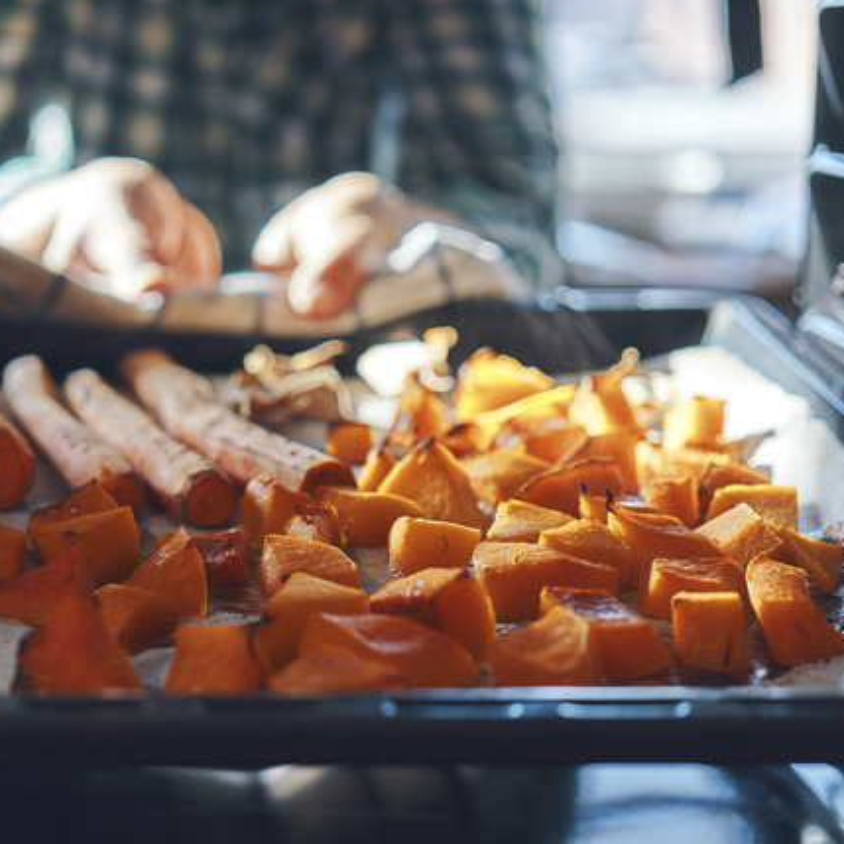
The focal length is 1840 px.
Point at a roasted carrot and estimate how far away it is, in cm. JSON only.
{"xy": [225, 427], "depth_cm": 66.4}
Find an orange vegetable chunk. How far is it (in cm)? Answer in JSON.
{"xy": [394, 648], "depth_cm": 49.1}
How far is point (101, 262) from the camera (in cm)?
84.7
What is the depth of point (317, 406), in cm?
72.0
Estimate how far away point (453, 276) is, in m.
0.790
